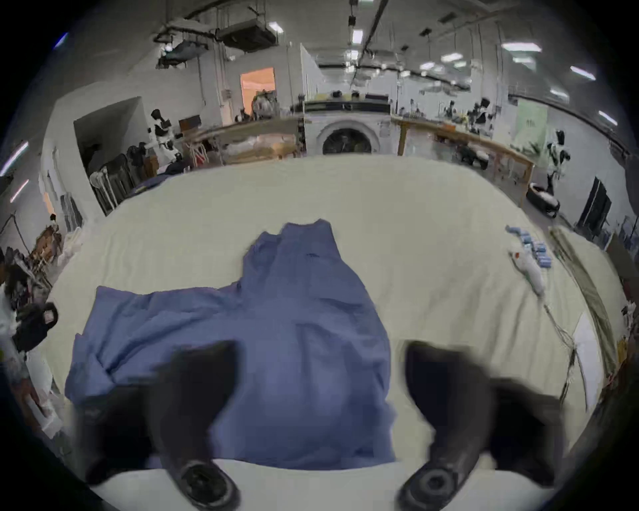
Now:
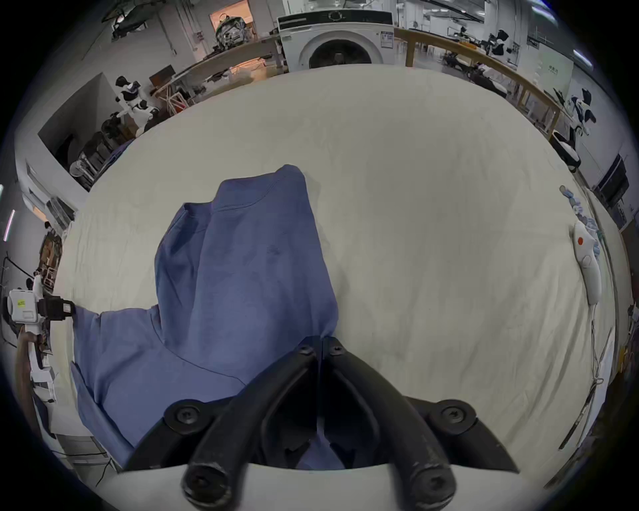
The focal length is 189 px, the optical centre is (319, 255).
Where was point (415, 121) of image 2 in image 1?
[395, 201]
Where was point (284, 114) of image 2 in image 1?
[313, 192]
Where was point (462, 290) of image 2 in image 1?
[416, 283]
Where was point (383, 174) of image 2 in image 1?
[373, 232]
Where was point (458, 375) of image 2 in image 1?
[421, 323]
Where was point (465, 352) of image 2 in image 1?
[422, 312]
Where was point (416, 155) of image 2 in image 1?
[392, 222]
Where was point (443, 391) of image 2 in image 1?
[414, 331]
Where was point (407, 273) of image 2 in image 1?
[385, 275]
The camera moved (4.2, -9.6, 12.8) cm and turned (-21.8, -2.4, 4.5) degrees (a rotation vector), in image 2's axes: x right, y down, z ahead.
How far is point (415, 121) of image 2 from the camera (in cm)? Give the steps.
Match in image 1: (395, 201)
Lens distortion: too large to triangulate
Depth by eye ≈ 21.4 cm
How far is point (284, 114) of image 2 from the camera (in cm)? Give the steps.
Match in image 1: (313, 192)
Lens distortion: too large to triangulate
Depth by eye ≈ 26.1 cm
